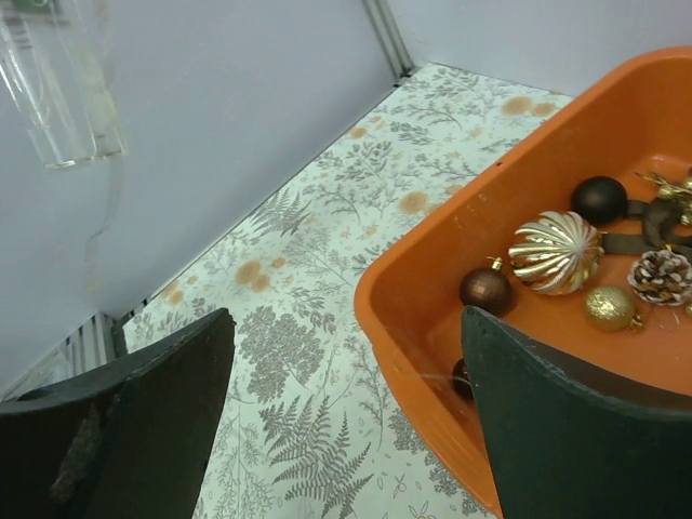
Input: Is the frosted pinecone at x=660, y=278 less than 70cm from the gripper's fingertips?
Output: yes
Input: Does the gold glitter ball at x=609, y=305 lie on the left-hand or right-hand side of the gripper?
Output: right
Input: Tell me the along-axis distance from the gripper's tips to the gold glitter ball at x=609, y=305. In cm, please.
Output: 11.1cm
